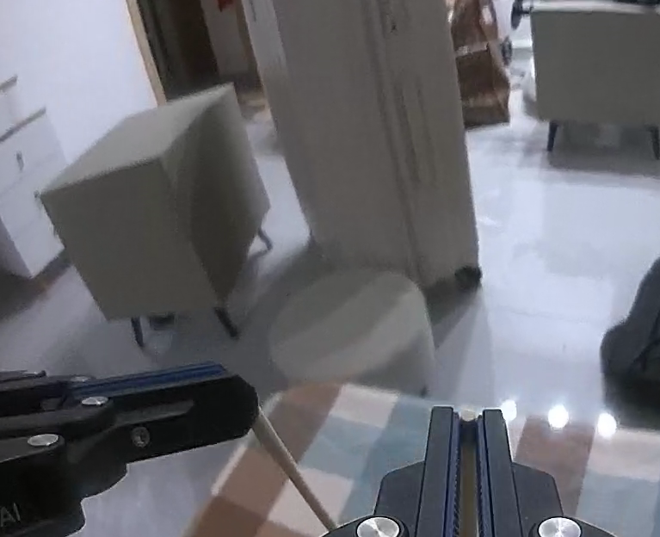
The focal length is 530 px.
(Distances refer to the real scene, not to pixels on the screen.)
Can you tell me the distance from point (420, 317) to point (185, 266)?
0.524 metres

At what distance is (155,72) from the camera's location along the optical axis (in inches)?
100.45

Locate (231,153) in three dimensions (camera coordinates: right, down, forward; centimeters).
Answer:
(-24.6, -27.3, 125.3)

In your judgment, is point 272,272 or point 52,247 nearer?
point 272,272

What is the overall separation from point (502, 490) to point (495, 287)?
43.19 inches

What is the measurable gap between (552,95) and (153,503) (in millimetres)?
1501

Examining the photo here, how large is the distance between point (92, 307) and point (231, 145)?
73.6 cm

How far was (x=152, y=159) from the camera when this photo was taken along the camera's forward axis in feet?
3.138

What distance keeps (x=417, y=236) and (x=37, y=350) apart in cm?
124.4

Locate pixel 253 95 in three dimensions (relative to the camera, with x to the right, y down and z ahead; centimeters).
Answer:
(-49.8, -102.2, 306.4)

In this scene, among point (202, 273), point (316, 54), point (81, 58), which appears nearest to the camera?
point (316, 54)

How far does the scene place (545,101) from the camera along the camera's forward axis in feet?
4.857

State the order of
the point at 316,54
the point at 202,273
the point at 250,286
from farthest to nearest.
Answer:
the point at 250,286 → the point at 202,273 → the point at 316,54

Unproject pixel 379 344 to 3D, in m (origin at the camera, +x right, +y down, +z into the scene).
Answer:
(0.076, 0.119, 0.823)

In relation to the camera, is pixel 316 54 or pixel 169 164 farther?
pixel 169 164

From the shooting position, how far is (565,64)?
53.70 inches

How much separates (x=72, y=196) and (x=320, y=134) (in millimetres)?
566

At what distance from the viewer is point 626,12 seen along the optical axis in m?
1.166

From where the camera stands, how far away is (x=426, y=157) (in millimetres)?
927

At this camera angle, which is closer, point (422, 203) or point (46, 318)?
point (422, 203)

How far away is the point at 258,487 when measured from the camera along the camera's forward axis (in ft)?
1.546

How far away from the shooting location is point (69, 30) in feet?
6.497

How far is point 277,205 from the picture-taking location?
1.734m
